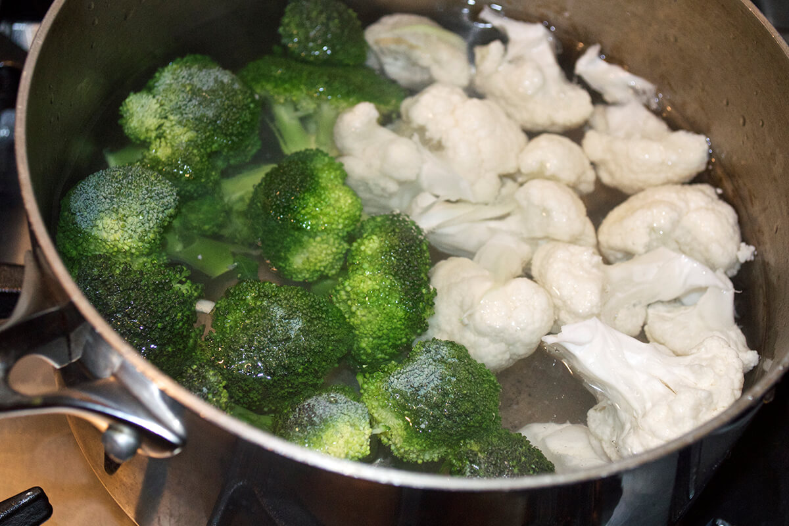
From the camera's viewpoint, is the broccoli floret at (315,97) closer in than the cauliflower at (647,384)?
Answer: no
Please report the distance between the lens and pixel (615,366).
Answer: 32 centimeters
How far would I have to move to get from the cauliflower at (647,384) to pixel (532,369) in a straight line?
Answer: 4 centimeters
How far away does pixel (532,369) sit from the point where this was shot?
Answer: 35 centimeters
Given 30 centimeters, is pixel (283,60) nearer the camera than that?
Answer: no
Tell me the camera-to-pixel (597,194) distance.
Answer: 39 centimeters
